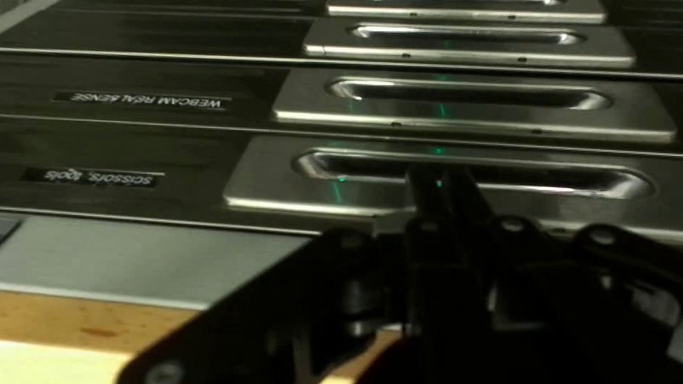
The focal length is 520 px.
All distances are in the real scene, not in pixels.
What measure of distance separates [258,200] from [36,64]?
0.215 m

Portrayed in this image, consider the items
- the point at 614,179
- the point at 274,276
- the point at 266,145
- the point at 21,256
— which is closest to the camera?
the point at 274,276

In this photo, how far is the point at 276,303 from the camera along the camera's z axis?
0.349 ft

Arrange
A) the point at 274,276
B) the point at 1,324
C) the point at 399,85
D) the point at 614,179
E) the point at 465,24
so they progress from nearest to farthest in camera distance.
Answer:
the point at 274,276, the point at 1,324, the point at 614,179, the point at 399,85, the point at 465,24

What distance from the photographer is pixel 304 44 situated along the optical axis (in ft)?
1.118

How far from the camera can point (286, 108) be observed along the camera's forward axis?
28.2 cm

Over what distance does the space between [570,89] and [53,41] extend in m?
0.338

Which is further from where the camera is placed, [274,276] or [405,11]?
[405,11]

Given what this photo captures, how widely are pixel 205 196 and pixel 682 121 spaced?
236mm

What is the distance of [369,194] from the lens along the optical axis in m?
0.225

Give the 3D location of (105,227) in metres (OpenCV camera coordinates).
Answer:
(-0.094, 0.014, 0.215)

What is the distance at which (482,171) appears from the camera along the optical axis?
236 mm

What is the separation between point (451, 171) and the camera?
0.164m

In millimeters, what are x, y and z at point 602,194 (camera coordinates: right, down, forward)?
(114, 1, 224)

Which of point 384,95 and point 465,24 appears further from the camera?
point 465,24

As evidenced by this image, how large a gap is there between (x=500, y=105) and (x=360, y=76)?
3.28 inches

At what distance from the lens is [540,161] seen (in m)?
0.239

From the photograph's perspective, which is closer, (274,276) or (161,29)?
(274,276)

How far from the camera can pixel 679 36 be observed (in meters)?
0.338

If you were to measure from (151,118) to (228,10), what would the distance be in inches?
6.36

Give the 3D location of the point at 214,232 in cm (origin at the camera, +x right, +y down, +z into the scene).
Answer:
(-5.0, 1.6, 21.1)

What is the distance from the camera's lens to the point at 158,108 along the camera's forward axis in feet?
0.963

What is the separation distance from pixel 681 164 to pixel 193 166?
221mm
